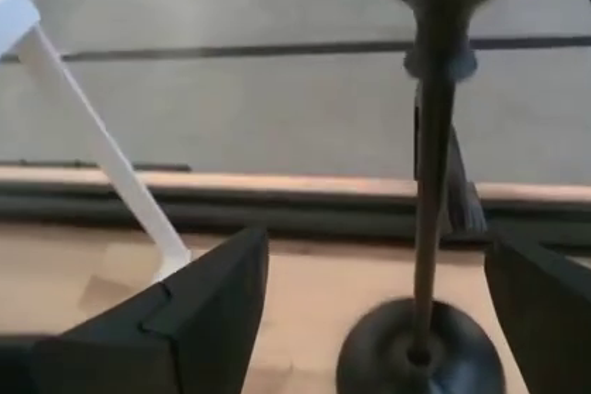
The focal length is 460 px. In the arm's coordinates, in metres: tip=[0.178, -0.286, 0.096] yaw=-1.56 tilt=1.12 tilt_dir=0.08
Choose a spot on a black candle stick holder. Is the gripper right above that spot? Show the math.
Black candle stick holder: pixel (426, 194)
Where the gripper would land: (398, 379)
Gap right in the image ~ 0.010 m
Gap up in the image ~ 0.000 m
Image right, in the arm's axes = (cos(yaw), sin(yaw)) = (cos(-1.56), sin(-1.56)) = (0.011, -1.000)
Image up, in the arm's axes = (-sin(yaw), cos(yaw)) = (1.000, 0.011)
Move = gap right * image right + gap up * image up = 0.010 * (0.011, -1.000) + 0.000 * (1.000, 0.011) = (0.000, -0.010) m
Target = tip + move = (0.178, -0.286) + (0.000, -0.010) = (0.178, -0.296) m
Distance to move = sqrt(0.000**2 + (-0.010)**2) = 0.010 m
Lined up (within 0.02 m)? 0.010 < 0.02, so yes
